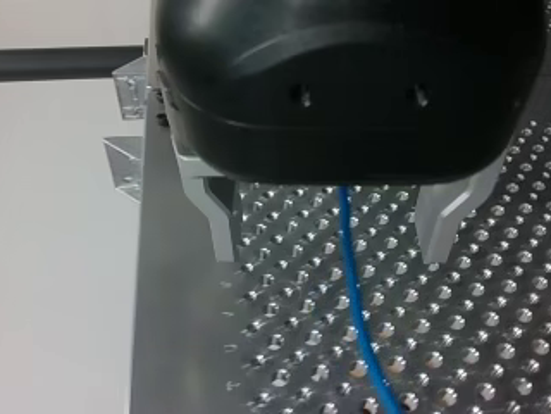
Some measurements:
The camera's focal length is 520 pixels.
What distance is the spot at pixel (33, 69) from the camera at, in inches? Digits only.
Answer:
20.1
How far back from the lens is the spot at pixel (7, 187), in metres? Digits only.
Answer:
0.371
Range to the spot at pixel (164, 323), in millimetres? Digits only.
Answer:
278
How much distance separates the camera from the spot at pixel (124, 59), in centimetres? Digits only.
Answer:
52.2
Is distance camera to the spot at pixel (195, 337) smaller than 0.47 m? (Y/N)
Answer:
Y
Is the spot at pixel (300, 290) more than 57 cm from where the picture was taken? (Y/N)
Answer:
N
